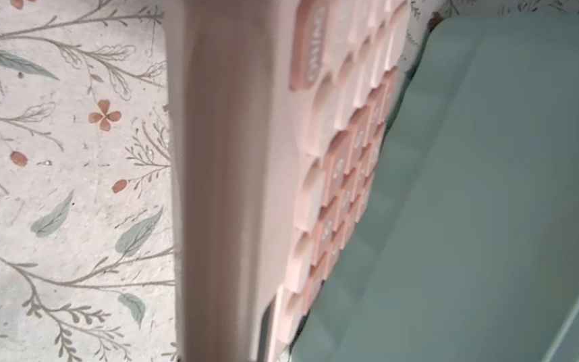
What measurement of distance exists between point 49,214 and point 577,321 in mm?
220

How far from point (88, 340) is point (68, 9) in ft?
0.545

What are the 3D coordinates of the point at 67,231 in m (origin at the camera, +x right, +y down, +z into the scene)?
(-0.110, 0.024, 0.211)

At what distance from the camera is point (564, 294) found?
8.00 inches

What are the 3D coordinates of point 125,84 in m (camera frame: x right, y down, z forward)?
(-0.077, -0.042, 0.198)

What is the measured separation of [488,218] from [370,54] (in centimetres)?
13.9

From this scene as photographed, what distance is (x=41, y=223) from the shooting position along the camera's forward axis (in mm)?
203

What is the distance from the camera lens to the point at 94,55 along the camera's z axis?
18.6 cm

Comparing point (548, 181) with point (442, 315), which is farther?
point (442, 315)

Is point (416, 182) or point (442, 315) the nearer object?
point (442, 315)

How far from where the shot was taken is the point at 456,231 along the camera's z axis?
25.1 centimetres

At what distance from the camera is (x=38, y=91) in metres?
0.178

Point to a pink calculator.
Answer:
(258,146)

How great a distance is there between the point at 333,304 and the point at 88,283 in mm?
157

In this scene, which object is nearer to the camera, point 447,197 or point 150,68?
point 150,68

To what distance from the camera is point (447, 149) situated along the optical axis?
0.263 meters

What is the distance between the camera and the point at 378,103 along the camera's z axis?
0.523 feet

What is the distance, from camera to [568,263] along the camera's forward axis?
204 mm
